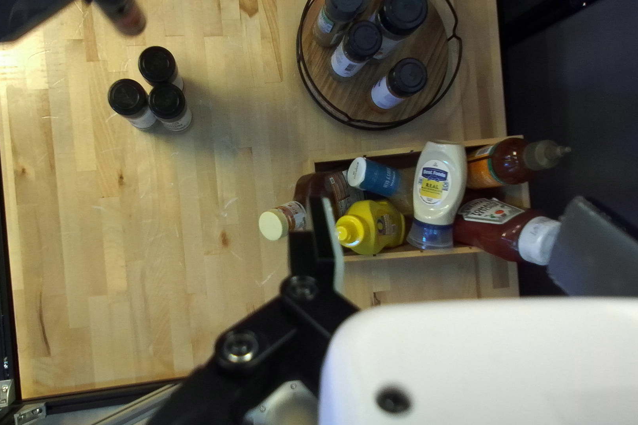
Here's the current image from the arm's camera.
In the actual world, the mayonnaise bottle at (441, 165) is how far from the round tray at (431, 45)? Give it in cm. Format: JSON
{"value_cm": 22.9}

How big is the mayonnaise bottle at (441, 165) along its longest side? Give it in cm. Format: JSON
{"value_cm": 13.7}

